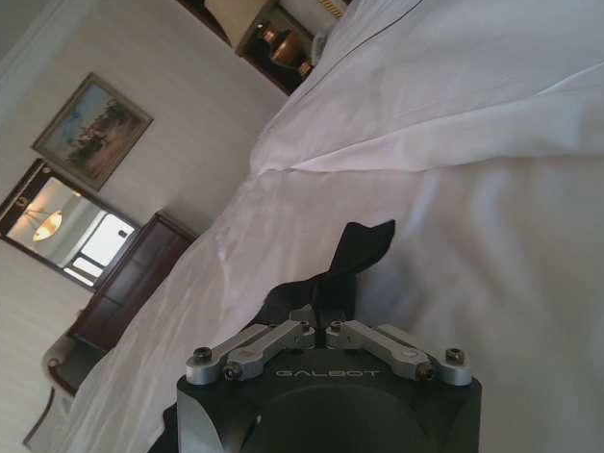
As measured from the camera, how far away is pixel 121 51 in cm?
316.2

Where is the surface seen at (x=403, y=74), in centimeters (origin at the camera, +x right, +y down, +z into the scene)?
(8.7, -13.0, 32.2)

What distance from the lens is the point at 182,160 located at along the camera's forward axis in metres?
3.38

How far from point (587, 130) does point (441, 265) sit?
0.310 feet

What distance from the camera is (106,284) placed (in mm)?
2856

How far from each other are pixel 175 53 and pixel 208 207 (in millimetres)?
1377

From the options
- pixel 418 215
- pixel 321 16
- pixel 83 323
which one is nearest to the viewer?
pixel 418 215

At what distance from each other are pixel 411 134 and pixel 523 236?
127 mm

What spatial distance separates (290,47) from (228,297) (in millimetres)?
2034

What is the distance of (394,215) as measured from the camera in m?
0.29

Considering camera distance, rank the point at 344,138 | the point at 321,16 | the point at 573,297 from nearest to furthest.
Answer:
the point at 573,297 → the point at 344,138 → the point at 321,16

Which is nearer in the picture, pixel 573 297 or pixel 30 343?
pixel 573 297

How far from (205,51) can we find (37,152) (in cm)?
165.4

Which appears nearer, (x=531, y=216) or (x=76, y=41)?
(x=531, y=216)

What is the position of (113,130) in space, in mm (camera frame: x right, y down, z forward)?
(-1611, -825, 3196)

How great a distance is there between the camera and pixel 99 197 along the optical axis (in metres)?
3.21

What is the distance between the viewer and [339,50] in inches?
27.39

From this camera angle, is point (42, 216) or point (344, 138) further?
point (42, 216)

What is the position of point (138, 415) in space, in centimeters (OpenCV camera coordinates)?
(-24.5, 28.2, 55.2)

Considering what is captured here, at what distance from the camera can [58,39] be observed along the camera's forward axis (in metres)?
3.02

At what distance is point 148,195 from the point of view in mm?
3325

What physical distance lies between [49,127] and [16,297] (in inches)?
57.27

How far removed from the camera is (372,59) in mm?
480
